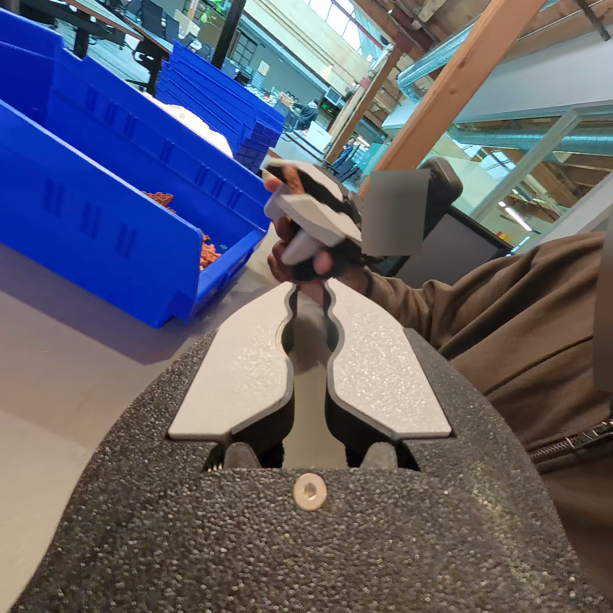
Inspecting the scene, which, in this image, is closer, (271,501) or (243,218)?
(271,501)

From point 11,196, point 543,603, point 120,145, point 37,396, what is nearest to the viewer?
point 543,603

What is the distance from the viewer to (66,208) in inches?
6.90

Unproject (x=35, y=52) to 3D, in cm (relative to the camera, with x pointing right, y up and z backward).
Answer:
(-27.7, 26.0, -28.7)

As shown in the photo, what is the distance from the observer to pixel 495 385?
0.282 m

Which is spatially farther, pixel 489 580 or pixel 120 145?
pixel 120 145

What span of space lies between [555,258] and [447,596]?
38.9 centimetres

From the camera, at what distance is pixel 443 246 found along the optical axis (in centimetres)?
88.1

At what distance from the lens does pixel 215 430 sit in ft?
0.212

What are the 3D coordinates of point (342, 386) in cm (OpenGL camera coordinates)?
(1.0, -2.2, -7.5)

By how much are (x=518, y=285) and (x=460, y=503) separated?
0.371 metres

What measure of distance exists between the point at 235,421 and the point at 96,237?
0.183 metres

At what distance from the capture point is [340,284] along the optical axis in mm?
122

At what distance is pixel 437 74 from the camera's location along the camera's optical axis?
4.798 m

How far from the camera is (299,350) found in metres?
0.312

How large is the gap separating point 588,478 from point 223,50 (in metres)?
1.678

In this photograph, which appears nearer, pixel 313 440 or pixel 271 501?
pixel 271 501

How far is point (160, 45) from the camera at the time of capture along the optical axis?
298.0 centimetres

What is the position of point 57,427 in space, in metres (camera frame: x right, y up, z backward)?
(-0.129, -0.063, -0.147)

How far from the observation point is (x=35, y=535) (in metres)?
0.118

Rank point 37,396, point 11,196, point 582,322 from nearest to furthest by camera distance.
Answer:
point 37,396 < point 11,196 < point 582,322

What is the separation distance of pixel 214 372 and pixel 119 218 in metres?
0.147

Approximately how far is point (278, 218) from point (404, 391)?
221mm
